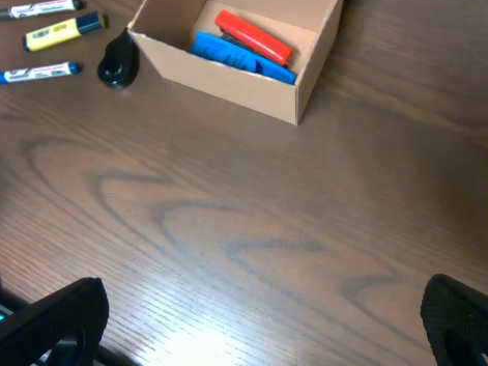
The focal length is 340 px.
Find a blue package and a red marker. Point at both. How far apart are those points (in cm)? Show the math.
Blue package: at (212, 48), depth ~ 41.3 cm
Red marker: at (256, 38), depth ~ 39.8 cm
Offset across the image ~ 5.4 cm
Depth offset = 41.3 - 39.8 = 1.5 cm
Total distance = sqrt(offset across the image**2 + depth offset**2) = sqrt(5.4**2 + 1.5**2) = 5.6 cm
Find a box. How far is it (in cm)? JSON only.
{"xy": [297, 17], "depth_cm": 42.4}
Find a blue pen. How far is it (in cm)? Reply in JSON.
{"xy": [69, 68], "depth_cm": 44.3}
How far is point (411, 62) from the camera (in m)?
0.415
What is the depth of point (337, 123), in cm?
40.6
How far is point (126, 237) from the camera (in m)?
0.400
